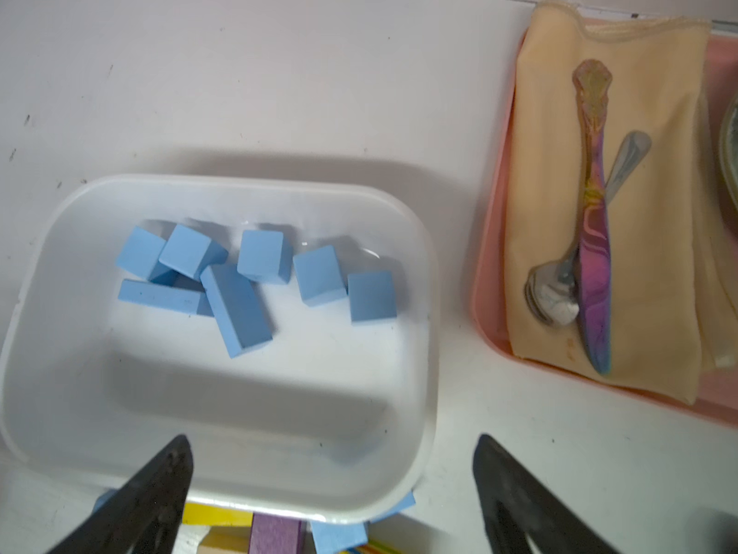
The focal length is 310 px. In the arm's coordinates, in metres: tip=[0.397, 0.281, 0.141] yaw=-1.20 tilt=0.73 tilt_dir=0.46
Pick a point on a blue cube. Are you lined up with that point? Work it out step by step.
Blue cube: pixel (318, 272)
Going straight down, the gripper lands at: (348, 404)
Offset right in the image ≈ -0.019 m
Offset up in the image ≈ 0.080 m
Image right, in the arm's axes = (cos(yaw), sin(yaw)) = (cos(-1.20), sin(-1.20)) = (0.362, -0.932)
Image up, in the arm's axes = (-sin(yaw), cos(yaw)) = (0.932, 0.362)
Move = offset right × image right + offset up × image up = -0.019 × (0.362, -0.932) + 0.080 × (0.932, 0.362) = (0.068, 0.047) m
Goal = tip + move = (0.397, 0.281) + (0.068, 0.047) = (0.465, 0.328) m
Length of the move = √(0.068² + 0.047²) = 0.083 m
Lined up (within 0.02 m)? 0.083 ≥ 0.02, so no
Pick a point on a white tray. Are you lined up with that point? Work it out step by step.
White tray: pixel (306, 420)
Going straight down, the gripper lands at: (348, 404)
Offset right in the image ≈ -0.030 m
Offset up in the image ≈ -0.011 m
Image right, in the arm's axes = (cos(yaw), sin(yaw)) = (cos(-1.20), sin(-1.20)) = (0.362, -0.932)
Image up, in the arm's axes = (-sin(yaw), cos(yaw)) = (0.932, 0.362)
Move = offset right × image right + offset up × image up = -0.030 × (0.362, -0.932) + (-0.011) × (0.932, 0.362) = (-0.021, 0.024) m
Goal = tip + move = (0.397, 0.281) + (-0.021, 0.024) = (0.376, 0.305) m
Length of the move = √((-0.021)² + 0.024²) = 0.032 m
Lined up (within 0.02 m)? 0.032 ≥ 0.02, so no
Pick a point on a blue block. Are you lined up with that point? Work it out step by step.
Blue block: pixel (238, 312)
Going straight down, the gripper lands at: (348, 404)
Offset right in the image ≈ -0.074 m
Offset up in the image ≈ 0.056 m
Image right, in the arm's axes = (cos(yaw), sin(yaw)) = (cos(-1.20), sin(-1.20)) = (0.362, -0.932)
Image up, in the arm's axes = (-sin(yaw), cos(yaw)) = (0.932, 0.362)
Move = offset right × image right + offset up × image up = -0.074 × (0.362, -0.932) + 0.056 × (0.932, 0.362) = (0.025, 0.089) m
Goal = tip + move = (0.397, 0.281) + (0.025, 0.089) = (0.422, 0.370) m
Length of the move = √(0.025² + 0.089²) = 0.092 m
Lined up (within 0.02 m)? 0.092 ≥ 0.02, so no
